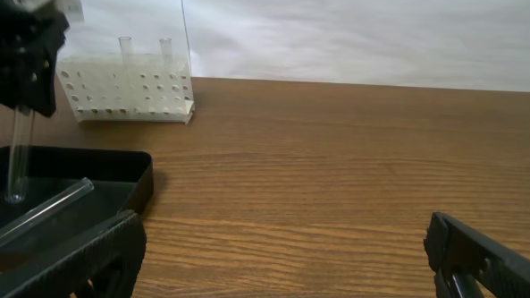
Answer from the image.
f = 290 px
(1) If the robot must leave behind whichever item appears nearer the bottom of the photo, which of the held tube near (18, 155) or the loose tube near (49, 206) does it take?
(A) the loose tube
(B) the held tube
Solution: B
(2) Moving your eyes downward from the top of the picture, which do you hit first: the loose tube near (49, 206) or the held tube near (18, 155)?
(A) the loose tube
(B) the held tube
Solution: B
